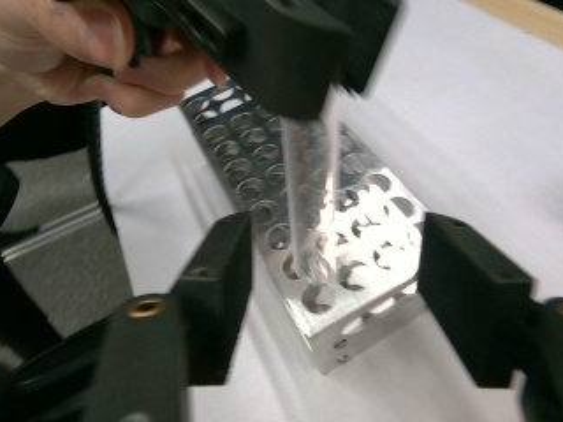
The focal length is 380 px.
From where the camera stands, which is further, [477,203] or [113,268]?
[113,268]

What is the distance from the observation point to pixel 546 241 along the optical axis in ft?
0.905

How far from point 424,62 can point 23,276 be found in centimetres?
129.7

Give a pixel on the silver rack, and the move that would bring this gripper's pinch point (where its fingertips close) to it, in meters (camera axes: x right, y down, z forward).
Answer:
[345,254], offset (0.023, 0.018, 0.107)

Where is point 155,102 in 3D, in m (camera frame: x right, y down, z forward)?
(-0.054, -0.047, 0.167)

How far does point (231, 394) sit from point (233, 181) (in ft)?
0.471

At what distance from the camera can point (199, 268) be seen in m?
0.078

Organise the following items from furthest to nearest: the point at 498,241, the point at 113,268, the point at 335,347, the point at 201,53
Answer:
the point at 113,268 > the point at 498,241 > the point at 335,347 > the point at 201,53

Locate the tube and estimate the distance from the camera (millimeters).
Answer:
(310,194), 111 millimeters

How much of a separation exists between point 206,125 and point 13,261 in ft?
4.146

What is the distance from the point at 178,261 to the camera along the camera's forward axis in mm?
329

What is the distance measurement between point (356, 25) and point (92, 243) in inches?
52.14

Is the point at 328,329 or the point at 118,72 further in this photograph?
the point at 328,329

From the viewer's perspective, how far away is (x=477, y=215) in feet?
0.987

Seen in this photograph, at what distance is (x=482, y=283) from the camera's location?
7.3cm

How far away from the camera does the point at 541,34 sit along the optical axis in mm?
452

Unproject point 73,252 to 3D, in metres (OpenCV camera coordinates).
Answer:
(-0.659, 0.131, 1.237)

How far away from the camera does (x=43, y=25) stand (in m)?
0.109

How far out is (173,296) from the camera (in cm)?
7.2
